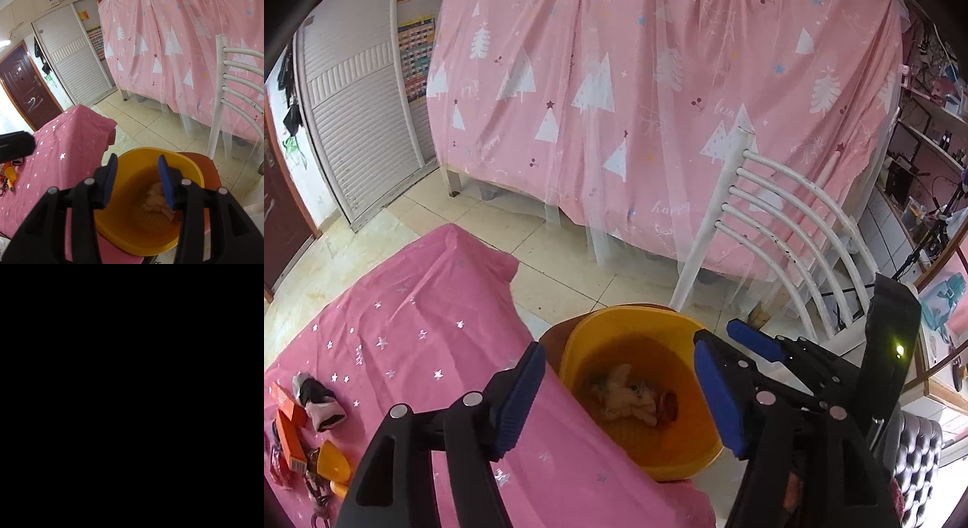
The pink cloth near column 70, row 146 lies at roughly 22.7 centimeters from the camera.
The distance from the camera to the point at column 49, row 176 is 18.2 centimeters.
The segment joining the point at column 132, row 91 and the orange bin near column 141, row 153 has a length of 124.9 centimeters.
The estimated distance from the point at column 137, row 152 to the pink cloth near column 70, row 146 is 15.8 centimeters.
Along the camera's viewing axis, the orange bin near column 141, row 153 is 30.7 centimeters out.
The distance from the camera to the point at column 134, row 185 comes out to 36.3 centimeters.
